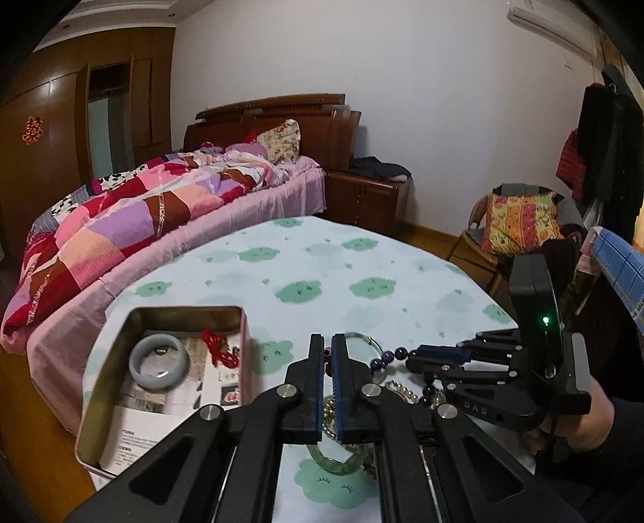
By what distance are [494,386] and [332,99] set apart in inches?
78.31

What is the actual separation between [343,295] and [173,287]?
0.260 metres

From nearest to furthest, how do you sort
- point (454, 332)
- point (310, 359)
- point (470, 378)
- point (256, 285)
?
point (310, 359) → point (470, 378) → point (454, 332) → point (256, 285)

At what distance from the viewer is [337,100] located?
1.514m

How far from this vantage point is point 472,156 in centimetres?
142.4

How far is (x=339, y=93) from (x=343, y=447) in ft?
7.051

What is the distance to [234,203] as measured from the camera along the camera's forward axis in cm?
108.9

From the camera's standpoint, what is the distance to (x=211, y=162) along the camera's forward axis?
1431mm

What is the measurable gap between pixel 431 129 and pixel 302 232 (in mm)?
1623

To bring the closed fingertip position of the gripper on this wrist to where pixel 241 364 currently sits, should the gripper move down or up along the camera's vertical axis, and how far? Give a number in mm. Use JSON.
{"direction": "down", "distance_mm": 39}

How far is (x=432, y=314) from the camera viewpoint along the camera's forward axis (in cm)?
31.4

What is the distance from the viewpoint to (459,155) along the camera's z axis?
1.467 m

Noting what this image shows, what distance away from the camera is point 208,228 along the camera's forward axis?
926mm

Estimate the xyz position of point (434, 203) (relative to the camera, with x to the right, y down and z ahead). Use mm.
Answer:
(856, -579, 1743)

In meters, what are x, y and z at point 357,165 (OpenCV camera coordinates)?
(0.240, -0.818, 1.672)

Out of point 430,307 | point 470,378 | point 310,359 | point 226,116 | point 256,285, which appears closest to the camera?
point 310,359

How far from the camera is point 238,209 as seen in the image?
1.071 metres

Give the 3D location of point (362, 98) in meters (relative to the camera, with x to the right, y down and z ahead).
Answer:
(0.295, -1.386, 1.542)

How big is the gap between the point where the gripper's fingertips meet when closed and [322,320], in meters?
0.175

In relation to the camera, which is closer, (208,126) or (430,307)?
(430,307)

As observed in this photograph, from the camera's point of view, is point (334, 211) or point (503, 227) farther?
point (334, 211)

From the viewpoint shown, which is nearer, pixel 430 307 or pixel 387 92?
pixel 430 307

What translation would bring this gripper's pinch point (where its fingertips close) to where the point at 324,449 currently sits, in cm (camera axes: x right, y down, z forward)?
(0.0, 11.1, 4.3)

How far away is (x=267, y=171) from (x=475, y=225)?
3.902ft

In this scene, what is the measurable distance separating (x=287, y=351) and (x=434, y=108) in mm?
1910

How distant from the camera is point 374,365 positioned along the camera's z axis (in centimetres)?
23.4

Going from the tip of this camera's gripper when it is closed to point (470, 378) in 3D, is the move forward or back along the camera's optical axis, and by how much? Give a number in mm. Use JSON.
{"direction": "forward", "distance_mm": 29}
